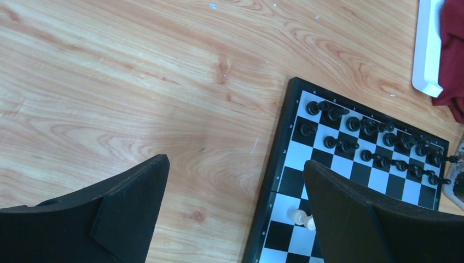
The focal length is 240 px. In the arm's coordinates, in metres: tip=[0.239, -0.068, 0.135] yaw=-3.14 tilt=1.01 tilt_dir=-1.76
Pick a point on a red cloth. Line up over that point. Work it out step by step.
Red cloth: at (450, 98)
Where the gripper would land: (204, 161)
Error right in the picture ~ 0.366 m
Error up in the picture ~ 0.100 m
Picture right, in the arm's axes = (cos(yaw), sin(yaw)) = (cos(-3.14), sin(-3.14)) = (-1.000, -0.002)
Picture up, in the arm's axes = (-sin(yaw), cos(yaw)) = (0.002, -1.000)
Move = error right * picture right + error up * picture up = 0.366 * (-1.000, -0.002) + 0.100 * (0.002, -1.000) = (-0.366, -0.101) m
Target = tip + move = (0.239, -0.068) + (-0.366, -0.101) = (-0.127, -0.169) m
Distance to move = sqrt((-0.366)**2 + (-0.101)**2) = 0.380 m
Lined up before the move (within 0.02 m)? 0.380 >= 0.02, so no
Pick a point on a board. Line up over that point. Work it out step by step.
Board: at (282, 242)
Where the gripper would land: (204, 161)
Error right in the picture ~ 0.093 m
Error up in the picture ~ -0.092 m
Picture right, in the arm's axes = (cos(yaw), sin(yaw)) = (cos(-3.14), sin(-3.14)) = (-1.000, -0.002)
Picture up, in the arm's axes = (-sin(yaw), cos(yaw)) = (0.002, -1.000)
Move = error right * picture right + error up * picture up = 0.093 * (-1.000, -0.002) + (-0.092) * (0.002, -1.000) = (-0.093, 0.092) m
Target = tip + move = (0.239, -0.068) + (-0.093, 0.092) = (0.146, 0.024) m
Distance to move = sqrt((-0.093)**2 + 0.092**2) = 0.131 m
Lined up before the move (within 0.02 m)? 0.131 >= 0.02, so no
